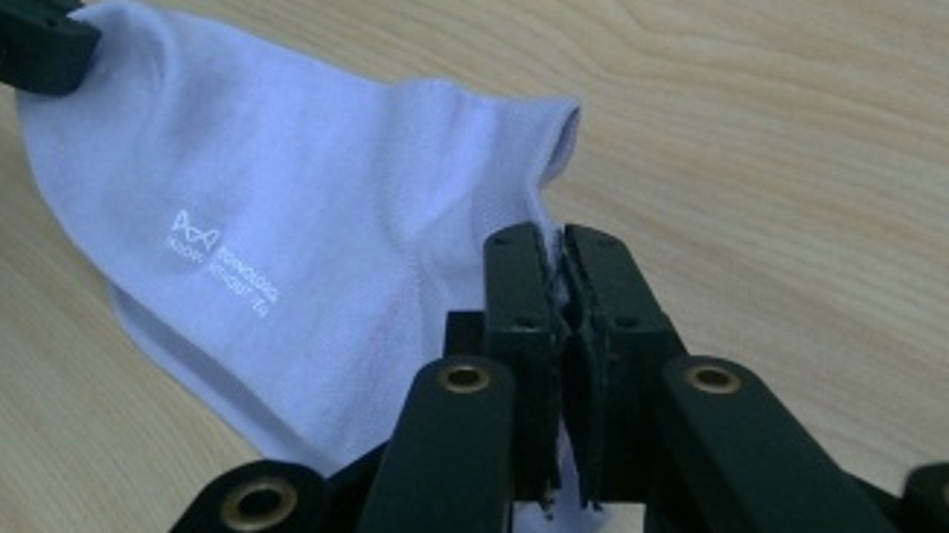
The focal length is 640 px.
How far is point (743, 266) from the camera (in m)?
0.18
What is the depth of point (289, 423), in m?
0.12
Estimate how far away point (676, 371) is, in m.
0.07
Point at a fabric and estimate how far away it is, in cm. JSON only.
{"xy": [283, 193], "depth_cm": 15.8}
